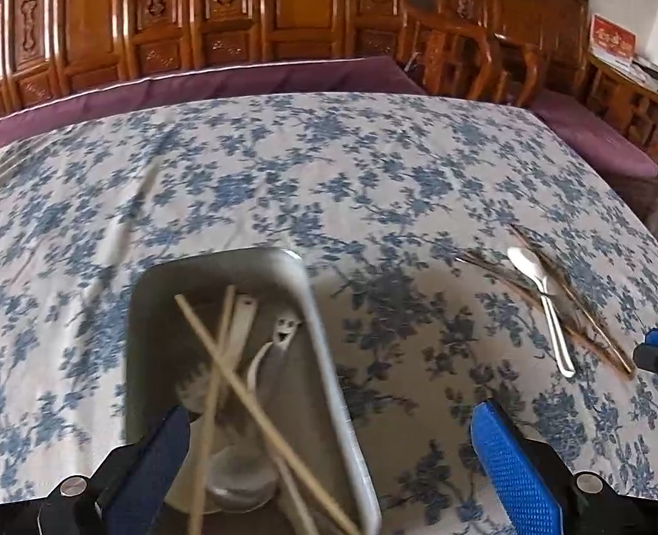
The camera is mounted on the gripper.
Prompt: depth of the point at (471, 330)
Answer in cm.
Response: 29.9 cm.

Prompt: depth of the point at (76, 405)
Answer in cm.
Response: 22.7 cm.

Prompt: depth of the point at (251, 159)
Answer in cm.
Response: 45.5 cm.

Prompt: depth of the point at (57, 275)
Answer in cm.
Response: 31.2 cm.

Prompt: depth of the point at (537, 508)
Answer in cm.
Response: 6.7 cm.

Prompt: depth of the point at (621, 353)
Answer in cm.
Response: 28.7 cm.

